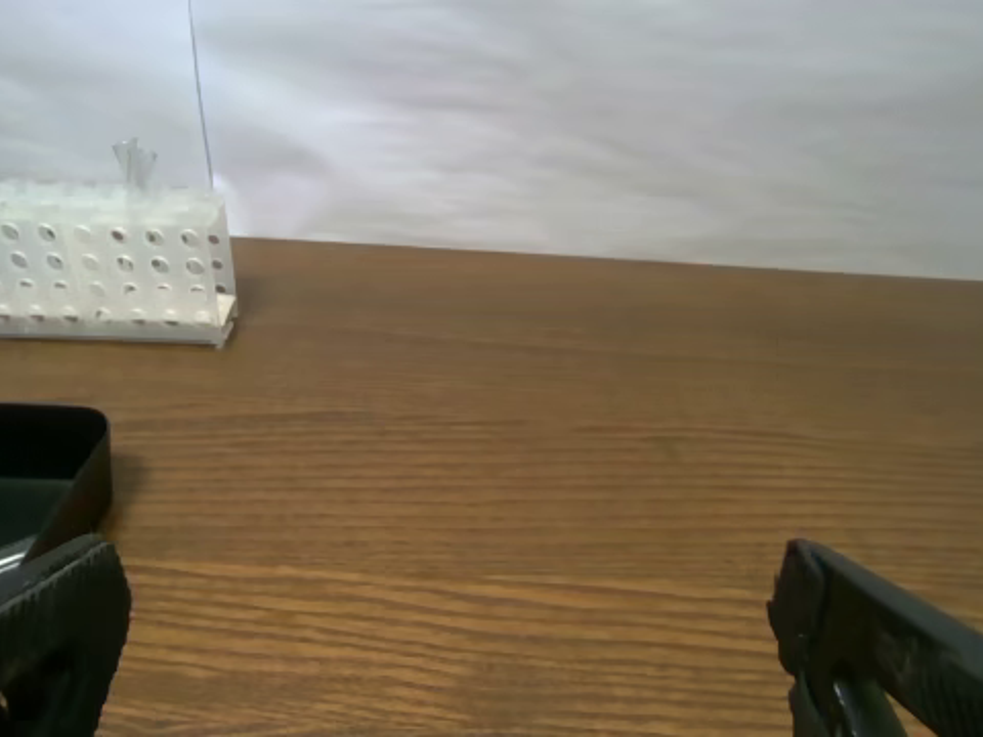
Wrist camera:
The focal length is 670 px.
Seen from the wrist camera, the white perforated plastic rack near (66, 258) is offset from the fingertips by 0.255m to the left.
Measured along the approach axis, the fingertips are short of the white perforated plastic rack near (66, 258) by 0.340m.
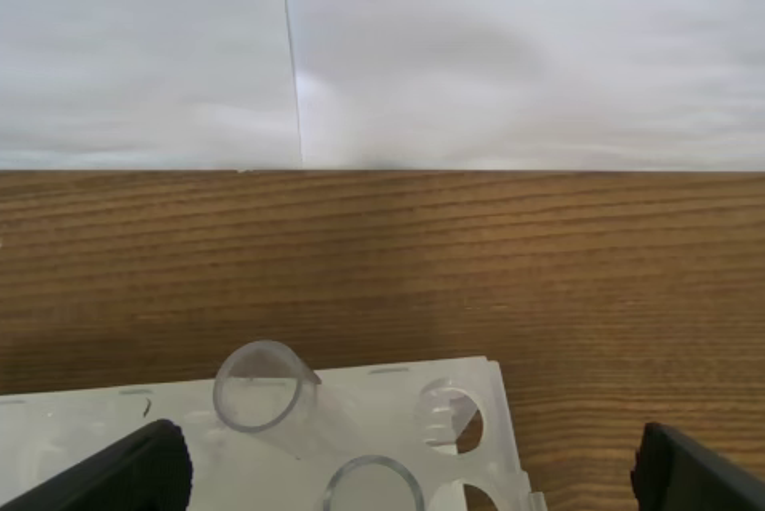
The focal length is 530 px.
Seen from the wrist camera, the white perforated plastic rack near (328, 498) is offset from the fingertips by 0.020m to the left.
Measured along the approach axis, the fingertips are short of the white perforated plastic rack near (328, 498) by 0.012m.
